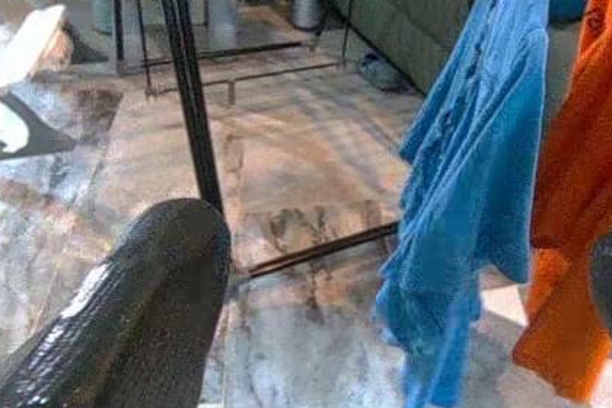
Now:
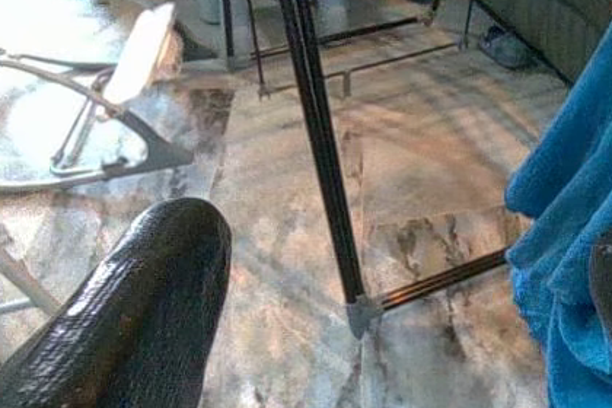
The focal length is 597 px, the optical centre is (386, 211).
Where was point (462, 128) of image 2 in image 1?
[336, 136]
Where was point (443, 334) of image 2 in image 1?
[305, 303]
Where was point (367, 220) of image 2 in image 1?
[243, 208]
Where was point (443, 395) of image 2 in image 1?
[302, 353]
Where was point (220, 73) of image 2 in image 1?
[109, 77]
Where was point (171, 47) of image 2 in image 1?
[59, 42]
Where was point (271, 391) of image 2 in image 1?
hidden
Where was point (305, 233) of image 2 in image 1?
hidden
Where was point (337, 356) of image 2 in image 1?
hidden
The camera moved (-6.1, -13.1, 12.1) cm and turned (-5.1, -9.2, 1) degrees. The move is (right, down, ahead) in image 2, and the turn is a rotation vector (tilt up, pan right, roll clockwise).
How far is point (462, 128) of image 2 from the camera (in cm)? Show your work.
Match in image 1: (336, 136)
Lens distortion: small
Without the rotation = (336, 136) rotated by (5.1, 9.2, -1) degrees = (430, 81)
Disparity in y = 81 − 128 = -47 px
Pixels from centre = 81 − 211 = -130 px
Depth = (focal length × move down − pixels from centre × move ahead) ÷ disparity = (597 × (-13.1) − (-130) × 12.1) ÷ (-47) = (-7820.7 − (-1573)) ÷ (-47) = -6247.7 ÷ (-47) = 132.9 cm
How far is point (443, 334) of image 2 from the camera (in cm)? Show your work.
Match in image 1: (305, 303)
Lens distortion: small
Without the rotation = (305, 303) rotated by (5.1, 9.2, -1) degrees = (403, 249)
Disparity in y = 249 − 334 = -85 px
Pixels from centre = 249 − 211 = 38 px
Depth = (focal length × move down − pixels from centre × move ahead) ÷ disparity = (597 × (-13.1) − 38 × 12.1) ÷ (-85) = (-7820.7 − 459.8) ÷ (-85) = -8280.5 ÷ (-85) = 97.4 cm
